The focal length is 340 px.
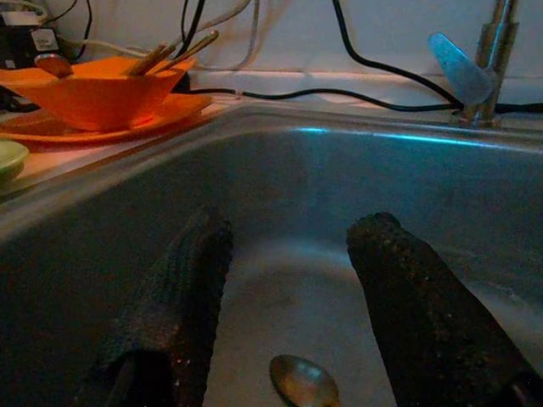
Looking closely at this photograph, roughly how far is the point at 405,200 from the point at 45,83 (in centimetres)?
34.2

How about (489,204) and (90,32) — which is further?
(90,32)

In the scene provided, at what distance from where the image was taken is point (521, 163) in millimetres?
282

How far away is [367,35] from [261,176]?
7.77 inches

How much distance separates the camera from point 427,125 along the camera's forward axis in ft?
1.067

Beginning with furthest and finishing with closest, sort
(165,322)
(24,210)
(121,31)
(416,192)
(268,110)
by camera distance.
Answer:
1. (121,31)
2. (268,110)
3. (416,192)
4. (24,210)
5. (165,322)

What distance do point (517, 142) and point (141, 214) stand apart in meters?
0.320

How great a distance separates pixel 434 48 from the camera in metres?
0.291

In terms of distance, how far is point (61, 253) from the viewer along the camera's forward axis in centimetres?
22.0

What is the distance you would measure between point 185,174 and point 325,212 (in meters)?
0.158

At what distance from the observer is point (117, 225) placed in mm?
258

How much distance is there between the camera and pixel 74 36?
0.621 meters

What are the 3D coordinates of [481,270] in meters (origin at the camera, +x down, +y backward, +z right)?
(0.070, -0.325, 0.204)

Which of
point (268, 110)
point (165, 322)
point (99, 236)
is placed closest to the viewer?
point (165, 322)

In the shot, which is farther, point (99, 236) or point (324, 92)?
point (324, 92)

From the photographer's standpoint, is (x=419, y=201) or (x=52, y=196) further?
(x=419, y=201)

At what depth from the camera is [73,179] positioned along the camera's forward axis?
25.2cm

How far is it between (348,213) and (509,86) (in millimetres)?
206

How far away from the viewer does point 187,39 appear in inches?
18.92

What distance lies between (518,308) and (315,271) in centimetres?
19.6

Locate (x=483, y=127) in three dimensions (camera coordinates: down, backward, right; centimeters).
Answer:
(-6.4, -30.8, 19.4)

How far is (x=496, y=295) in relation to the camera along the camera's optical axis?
12.75 inches

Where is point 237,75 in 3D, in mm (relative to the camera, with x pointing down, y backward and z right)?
(-173, -477, -46)
